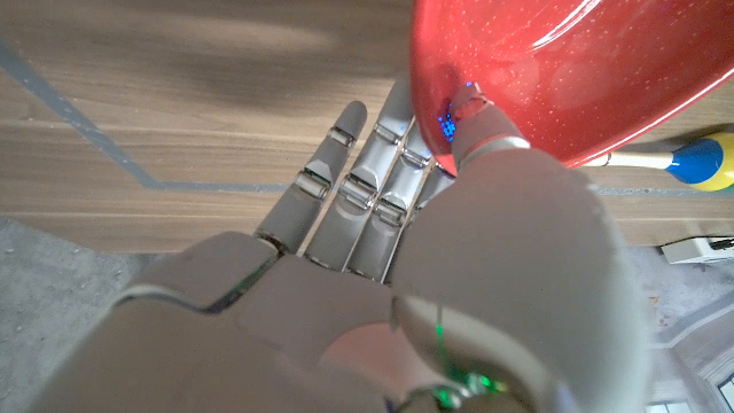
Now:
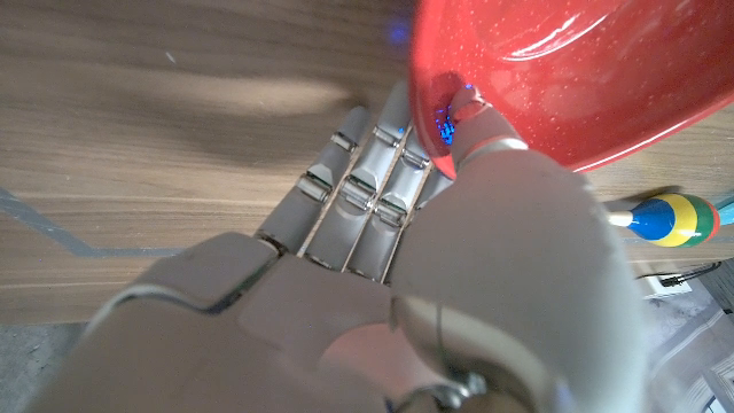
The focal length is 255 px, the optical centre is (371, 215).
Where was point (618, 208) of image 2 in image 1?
[657, 149]
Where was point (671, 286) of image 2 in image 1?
[722, 249]
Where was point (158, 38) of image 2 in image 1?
out of view
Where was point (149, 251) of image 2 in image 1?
[200, 186]
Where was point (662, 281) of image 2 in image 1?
[712, 244]
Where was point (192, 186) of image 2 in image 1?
[233, 120]
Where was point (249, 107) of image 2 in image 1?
[280, 35]
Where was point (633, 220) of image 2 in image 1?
[673, 162]
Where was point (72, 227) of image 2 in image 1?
[141, 160]
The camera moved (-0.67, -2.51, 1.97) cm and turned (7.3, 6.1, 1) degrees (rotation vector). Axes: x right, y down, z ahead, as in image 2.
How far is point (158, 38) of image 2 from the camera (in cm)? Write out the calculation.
Same point in image 1: out of view, so can't triangulate
Depth ≈ 11.2 cm
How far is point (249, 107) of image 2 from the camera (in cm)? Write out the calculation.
Same point in image 1: (280, 35)
Lens distortion: small, but non-square pixels can throw off triangulation
Depth ≈ 14.4 cm
